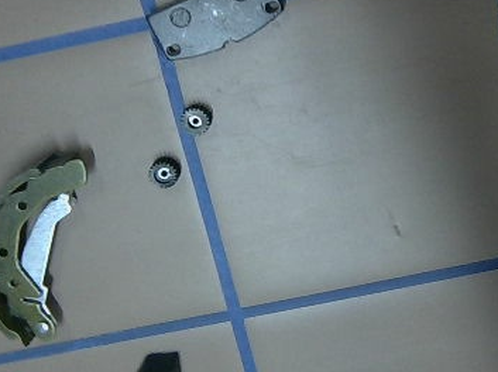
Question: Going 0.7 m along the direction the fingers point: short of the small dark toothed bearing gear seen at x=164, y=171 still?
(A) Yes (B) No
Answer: (B) No

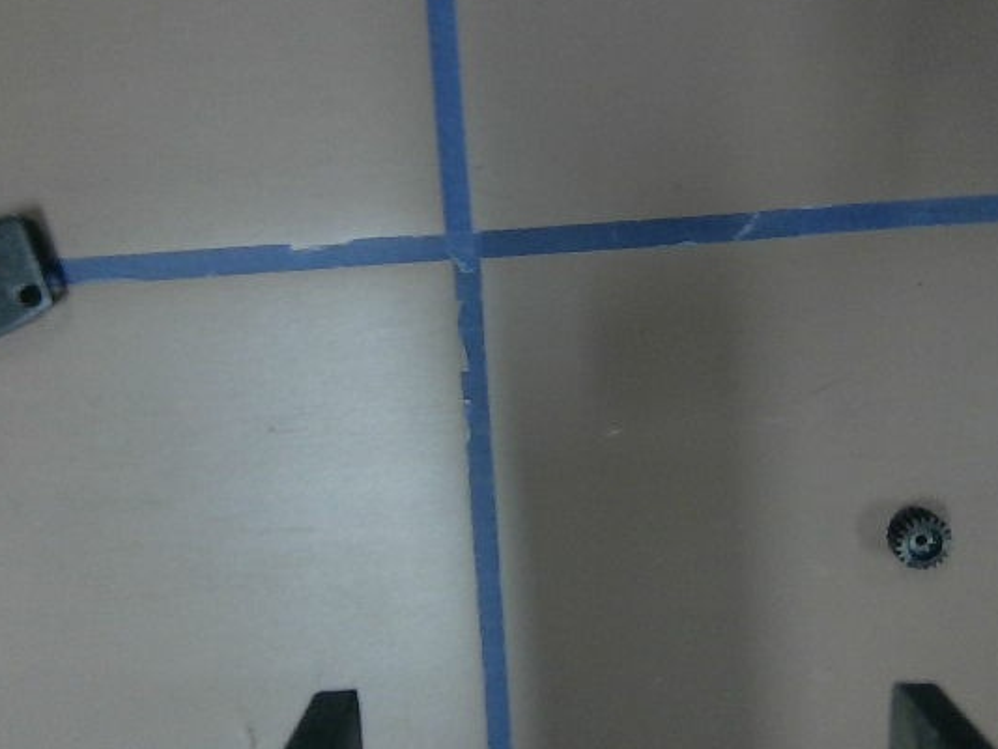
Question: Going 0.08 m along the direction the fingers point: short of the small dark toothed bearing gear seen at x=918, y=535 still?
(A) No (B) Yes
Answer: (B) Yes

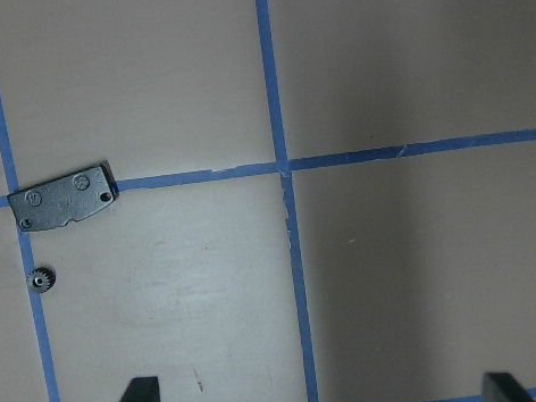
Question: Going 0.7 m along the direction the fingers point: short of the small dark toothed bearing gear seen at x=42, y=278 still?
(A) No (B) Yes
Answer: (A) No

